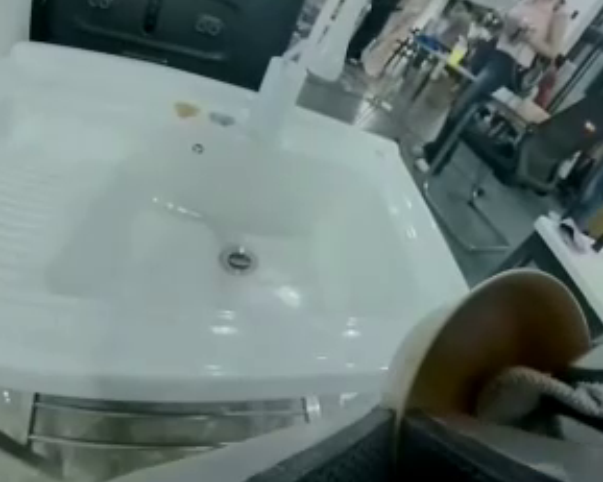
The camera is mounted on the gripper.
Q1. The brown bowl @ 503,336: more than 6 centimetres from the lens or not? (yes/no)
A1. Yes.

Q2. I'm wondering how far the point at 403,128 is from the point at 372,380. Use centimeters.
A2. 250.6 centimetres.

